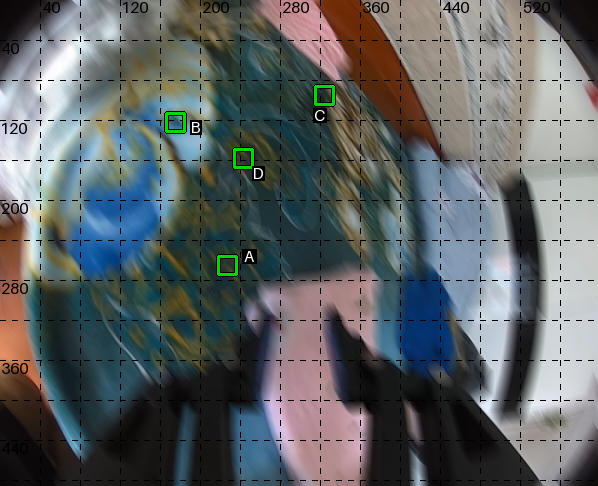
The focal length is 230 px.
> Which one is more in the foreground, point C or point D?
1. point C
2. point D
2. point D
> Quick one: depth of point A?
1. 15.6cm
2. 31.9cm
1. 15.6cm
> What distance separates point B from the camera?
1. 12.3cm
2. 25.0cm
1. 12.3cm
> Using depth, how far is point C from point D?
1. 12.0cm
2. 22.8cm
2. 22.8cm
